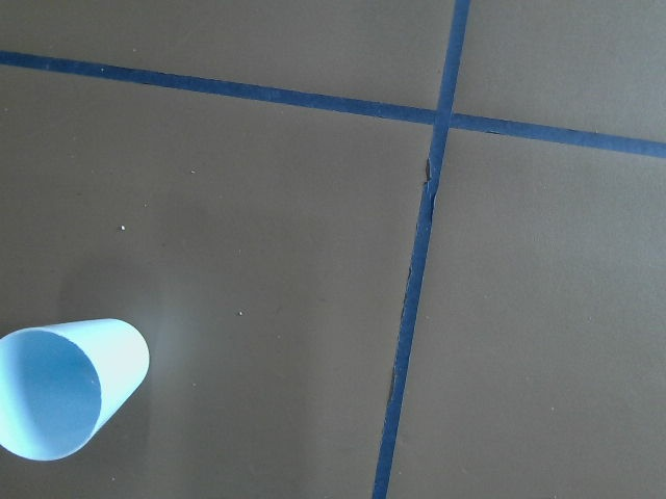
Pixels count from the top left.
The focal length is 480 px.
* **depth of the spot at (255, 198):** 14 inches
* **Euclidean the spot at (372, 325)–the spot at (255, 198):** 5 inches
* **the spot at (29, 295) distance to camera:** 14 inches
* **the spot at (25, 462) z-depth:** 14 inches
* **the spot at (339, 422) z distance from camera:** 14 inches
